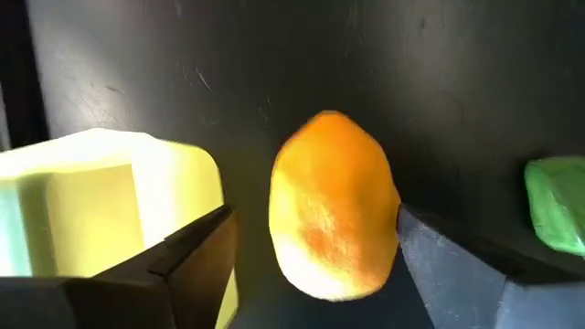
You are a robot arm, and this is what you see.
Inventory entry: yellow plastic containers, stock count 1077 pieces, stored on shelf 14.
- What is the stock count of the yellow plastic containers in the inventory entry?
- The stock count is 1077 pieces.
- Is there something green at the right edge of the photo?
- Yes, a green object is partly visible at the right edge.
- What distance separates the point at x=171, y=245 from the camera? No need to be exact. Don't use digits.
- seven centimetres
- Estimate how far from the lens the orange-yellow lemon at pixel x=335, y=206 is. No need to be exact. Don't use digits.
- eleven centimetres
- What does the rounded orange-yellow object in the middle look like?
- It looks like a lemon-shaped fruit.
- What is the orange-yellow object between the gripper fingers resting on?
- A dark surface.
